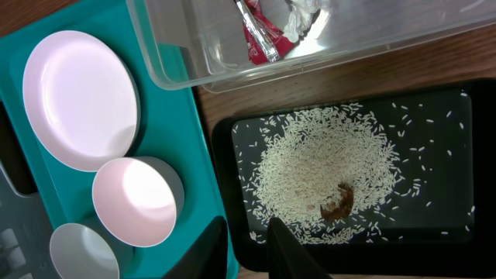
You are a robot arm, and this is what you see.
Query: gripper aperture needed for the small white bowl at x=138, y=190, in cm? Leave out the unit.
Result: 12.0
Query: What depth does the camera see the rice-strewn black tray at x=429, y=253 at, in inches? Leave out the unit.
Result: 10.8
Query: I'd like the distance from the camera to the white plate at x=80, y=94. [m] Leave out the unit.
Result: 0.348
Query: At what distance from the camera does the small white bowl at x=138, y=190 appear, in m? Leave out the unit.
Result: 0.351
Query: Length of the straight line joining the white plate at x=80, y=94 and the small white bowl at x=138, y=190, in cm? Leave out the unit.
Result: 15.7
